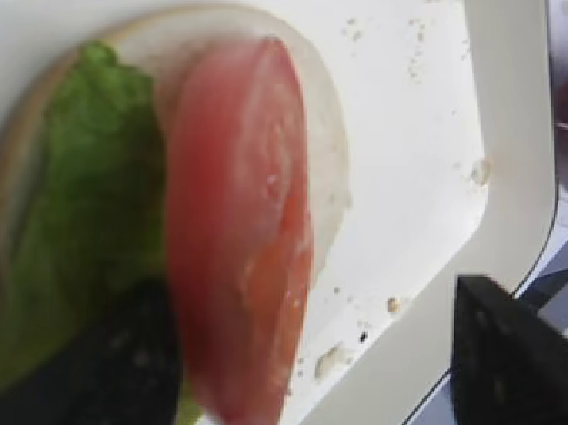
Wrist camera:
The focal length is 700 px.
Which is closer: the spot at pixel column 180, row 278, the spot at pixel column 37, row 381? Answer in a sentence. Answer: The spot at pixel column 37, row 381 is nearer.
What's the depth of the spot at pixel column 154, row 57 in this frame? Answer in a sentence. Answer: It's roughly 5 inches from the lens.
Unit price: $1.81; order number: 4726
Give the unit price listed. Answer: $1.81
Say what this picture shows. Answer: A red tomato piece and green lettuce lie on a pale round piece of what looks like bread in a white container with crumbs.
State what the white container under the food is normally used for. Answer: Holding or serving food
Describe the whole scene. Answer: A close-up view looks into a white container with crumbs scattered on its surface. On the left, a pale round base that looks like bread holds green lettuce and a red tomato piece. Dark, blurry shapes, probably the gripper's fingers, show at the lower left and lower right.
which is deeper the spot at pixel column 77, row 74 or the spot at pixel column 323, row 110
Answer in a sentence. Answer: That would be the spot at pixel column 323, row 110.
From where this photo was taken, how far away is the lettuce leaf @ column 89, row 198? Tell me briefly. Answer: 5 inches.
